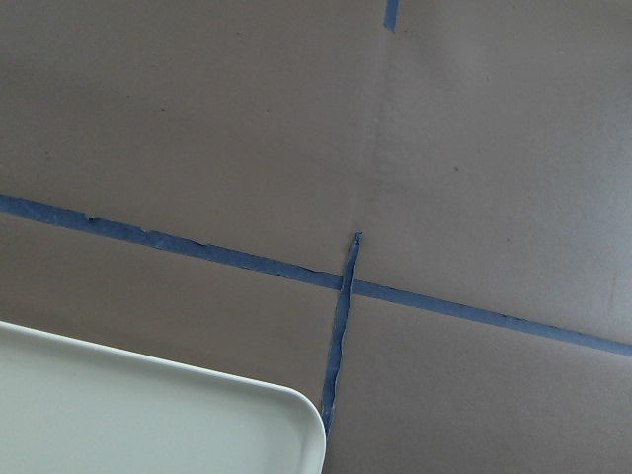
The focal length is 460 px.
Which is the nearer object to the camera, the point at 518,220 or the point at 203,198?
the point at 203,198

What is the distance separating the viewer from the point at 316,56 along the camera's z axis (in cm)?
33.4

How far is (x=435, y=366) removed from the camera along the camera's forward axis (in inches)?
12.98

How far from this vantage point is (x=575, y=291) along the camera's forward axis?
0.389 metres

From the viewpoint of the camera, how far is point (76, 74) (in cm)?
27.3

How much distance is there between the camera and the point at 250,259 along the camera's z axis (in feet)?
0.961

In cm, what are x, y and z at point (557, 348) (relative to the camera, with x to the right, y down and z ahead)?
(19.6, 8.8, 37.3)

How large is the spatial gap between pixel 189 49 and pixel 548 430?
0.384 meters

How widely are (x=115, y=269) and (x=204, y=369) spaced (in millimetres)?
78

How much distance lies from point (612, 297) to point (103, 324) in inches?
16.10

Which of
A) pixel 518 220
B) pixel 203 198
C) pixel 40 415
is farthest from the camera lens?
pixel 518 220

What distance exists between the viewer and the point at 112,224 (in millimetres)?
267

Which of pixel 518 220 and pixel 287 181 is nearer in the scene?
pixel 287 181

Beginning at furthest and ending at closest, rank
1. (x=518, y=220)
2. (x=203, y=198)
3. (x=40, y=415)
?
(x=518, y=220) > (x=203, y=198) > (x=40, y=415)

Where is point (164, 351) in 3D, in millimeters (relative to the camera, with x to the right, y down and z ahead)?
(-88, 65, 266)

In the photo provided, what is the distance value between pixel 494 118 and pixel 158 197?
10.97 inches

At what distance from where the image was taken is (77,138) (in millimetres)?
268

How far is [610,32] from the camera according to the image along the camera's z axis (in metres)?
0.463

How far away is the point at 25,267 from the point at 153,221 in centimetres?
7.1

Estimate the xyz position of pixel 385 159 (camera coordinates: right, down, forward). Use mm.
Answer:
(51, -60, 341)

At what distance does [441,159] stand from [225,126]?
0.169 meters

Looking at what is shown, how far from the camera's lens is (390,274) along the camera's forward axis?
328mm

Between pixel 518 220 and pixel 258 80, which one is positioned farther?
pixel 518 220
